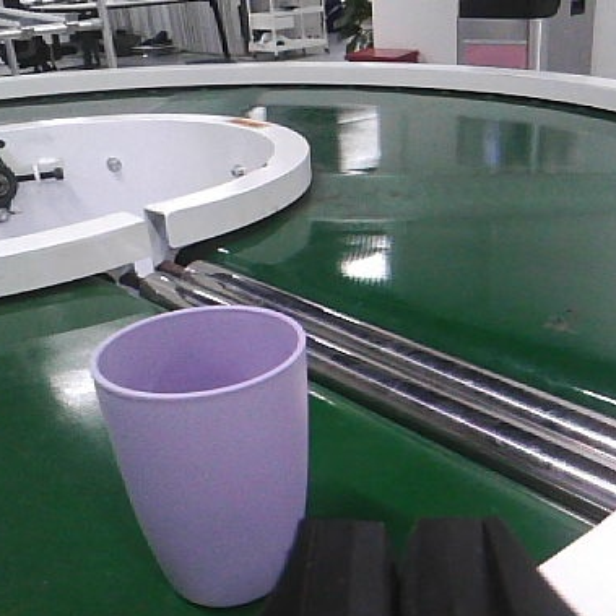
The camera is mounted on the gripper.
gripper opening for the lilac cup	68 mm
the lilac cup length	118 mm
